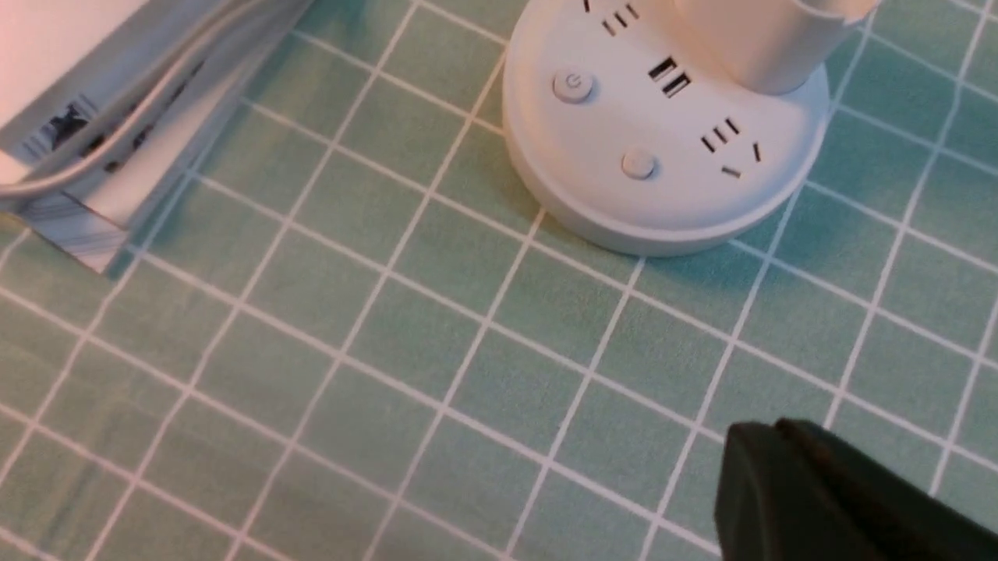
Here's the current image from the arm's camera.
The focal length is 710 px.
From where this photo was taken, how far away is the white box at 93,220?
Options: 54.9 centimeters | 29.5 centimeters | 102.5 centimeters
29.5 centimeters
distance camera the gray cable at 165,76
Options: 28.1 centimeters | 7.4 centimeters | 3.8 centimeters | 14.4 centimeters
28.1 centimeters
